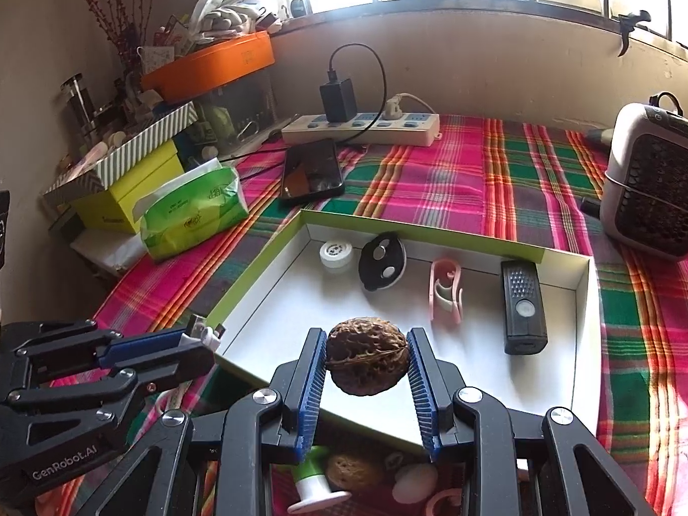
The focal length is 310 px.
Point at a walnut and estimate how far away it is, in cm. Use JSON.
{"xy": [367, 356], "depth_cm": 10.0}
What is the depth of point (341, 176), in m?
0.352
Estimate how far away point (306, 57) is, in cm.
52.5
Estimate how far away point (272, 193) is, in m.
0.373
